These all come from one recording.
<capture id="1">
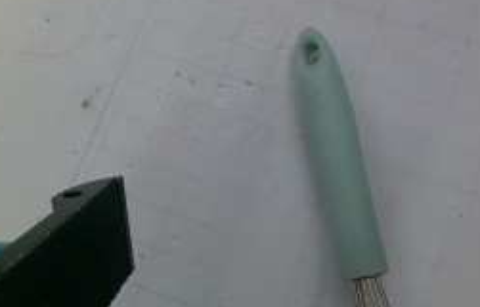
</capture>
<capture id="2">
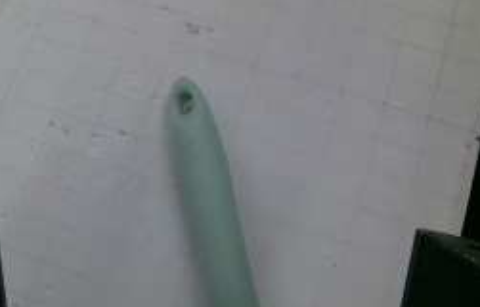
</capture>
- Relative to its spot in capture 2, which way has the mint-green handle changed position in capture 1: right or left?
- Right
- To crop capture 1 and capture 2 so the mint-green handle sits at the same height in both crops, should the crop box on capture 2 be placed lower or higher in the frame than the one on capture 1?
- Lower
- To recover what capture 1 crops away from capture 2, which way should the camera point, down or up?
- Up
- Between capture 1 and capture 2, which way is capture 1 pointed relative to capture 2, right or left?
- Left
